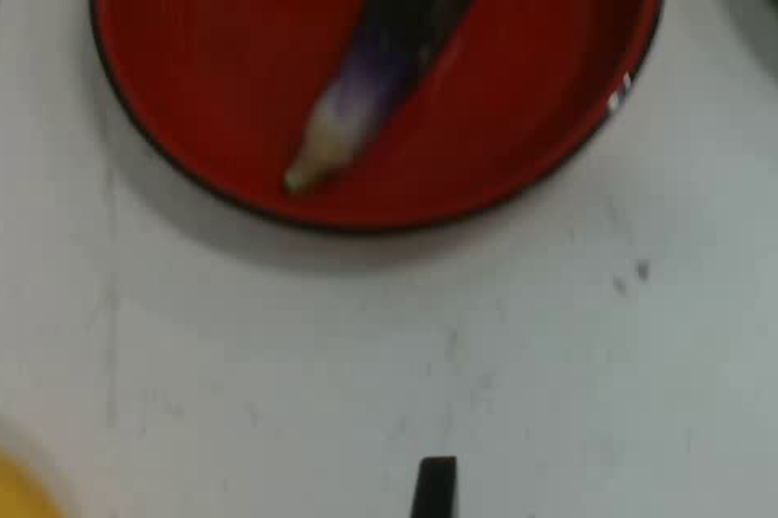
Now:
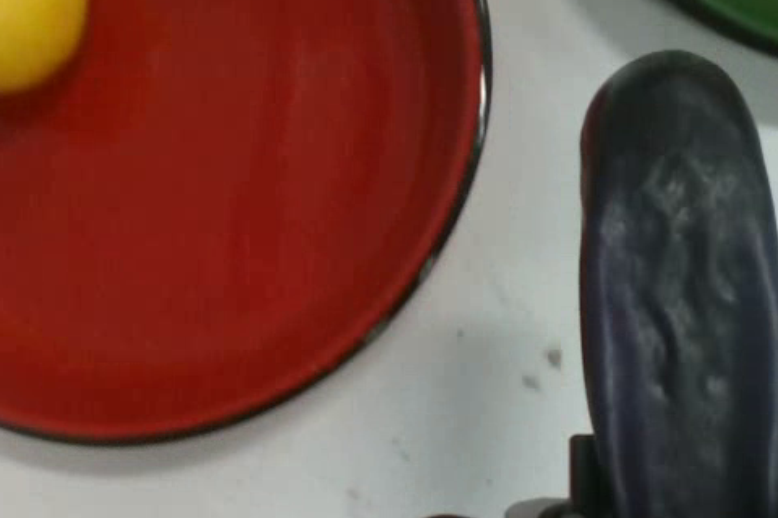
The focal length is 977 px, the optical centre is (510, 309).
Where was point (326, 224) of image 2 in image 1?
[491, 118]
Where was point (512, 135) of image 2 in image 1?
[656, 92]
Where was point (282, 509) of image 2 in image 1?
[393, 330]
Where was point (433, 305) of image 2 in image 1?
[558, 204]
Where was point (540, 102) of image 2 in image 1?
[684, 73]
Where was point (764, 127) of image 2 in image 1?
out of view
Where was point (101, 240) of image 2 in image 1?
[308, 85]
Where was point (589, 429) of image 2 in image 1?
[659, 332]
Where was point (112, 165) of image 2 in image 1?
[333, 32]
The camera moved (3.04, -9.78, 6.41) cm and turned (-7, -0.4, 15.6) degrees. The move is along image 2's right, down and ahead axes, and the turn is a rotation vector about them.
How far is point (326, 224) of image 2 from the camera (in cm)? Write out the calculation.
Match in image 1: (491, 118)
Lens distortion: small
Without the rotation = (491, 118) rotated by (7, 0.4, -15.6) degrees = (429, 4)
Disparity in y = 4 - 224 = -220 px
Pixels from centre = 4 - 309 = -305 px
Depth = (focal length × move down - pixels from centre × move ahead) / disparity = (977 × (-9.78) - (-305) × 6.41) / (-220) = (-9555.06 - (-1955.05)) / (-220) = -7600.01 / (-220) = 34.5 cm
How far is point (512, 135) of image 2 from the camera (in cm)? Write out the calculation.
Match in image 1: (656, 92)
Lens distortion: small
Without the rotation = (656, 92) rotated by (7, 0.4, -15.6) degrees = (586, -70)
Disparity in y = -70 - 135 = -205 px
Pixels from centre = -70 - 309 = -379 px
Depth = (focal length × move down - pixels from centre × move ahead) / disparity = (977 × (-9.78) - (-379) × 6.41) / (-205) = (-9555.06 - (-2429.39)) / (-205) = -7125.67 / (-205) = 34.8 cm
